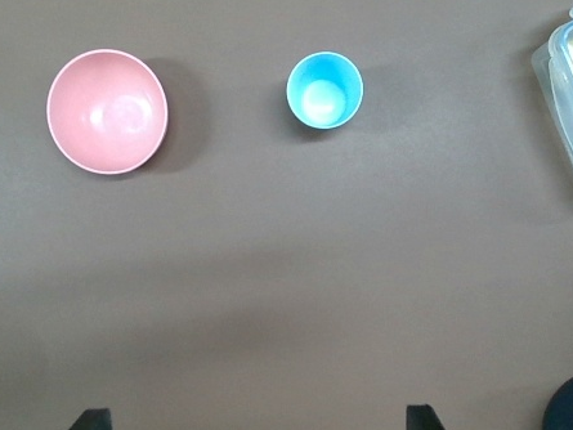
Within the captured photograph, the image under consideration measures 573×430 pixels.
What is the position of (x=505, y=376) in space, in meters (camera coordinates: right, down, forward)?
(0.265, 0.196, 0.589)

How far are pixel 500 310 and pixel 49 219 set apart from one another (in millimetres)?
556

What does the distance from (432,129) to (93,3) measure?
1.382ft

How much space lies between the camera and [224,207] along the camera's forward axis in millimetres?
597

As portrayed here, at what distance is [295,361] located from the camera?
60.3 cm

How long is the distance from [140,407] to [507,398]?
45.4 cm

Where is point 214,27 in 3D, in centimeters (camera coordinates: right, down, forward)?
(-8.3, -21.6, 58.3)

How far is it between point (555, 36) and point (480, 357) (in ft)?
1.20

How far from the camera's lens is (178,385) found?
0.61 meters

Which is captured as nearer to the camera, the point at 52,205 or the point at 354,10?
the point at 354,10

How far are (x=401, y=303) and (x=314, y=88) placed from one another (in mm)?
273

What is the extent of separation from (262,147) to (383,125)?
0.14m

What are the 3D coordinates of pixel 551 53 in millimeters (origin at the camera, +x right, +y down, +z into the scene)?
(271, -165, 507)

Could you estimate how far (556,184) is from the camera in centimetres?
57.1

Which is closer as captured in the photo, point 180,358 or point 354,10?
point 354,10

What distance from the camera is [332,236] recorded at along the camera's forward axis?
0.59m

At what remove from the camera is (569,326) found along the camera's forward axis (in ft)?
1.91

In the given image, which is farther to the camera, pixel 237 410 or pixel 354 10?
pixel 237 410

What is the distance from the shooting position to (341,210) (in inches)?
23.17

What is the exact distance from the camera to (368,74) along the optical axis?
57.6 centimetres

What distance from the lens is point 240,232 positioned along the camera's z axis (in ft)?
1.96
